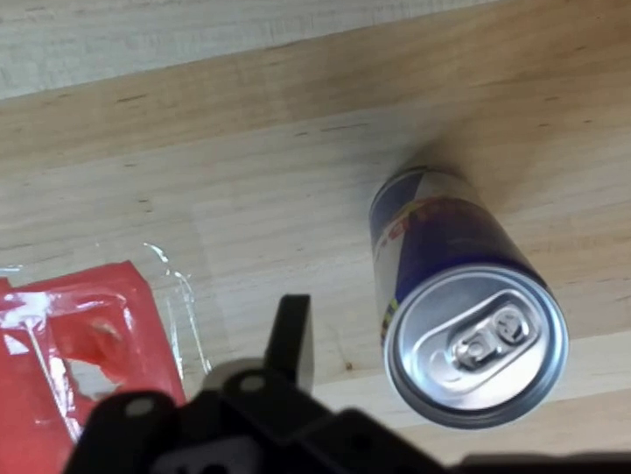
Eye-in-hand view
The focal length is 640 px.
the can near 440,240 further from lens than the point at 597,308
no
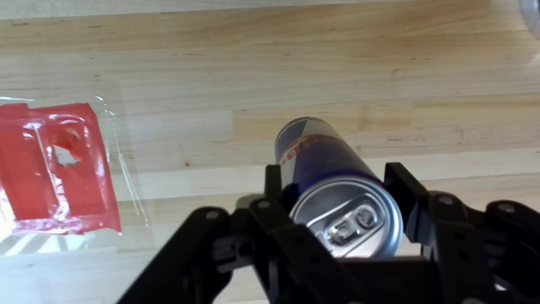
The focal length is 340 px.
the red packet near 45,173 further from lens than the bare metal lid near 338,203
yes
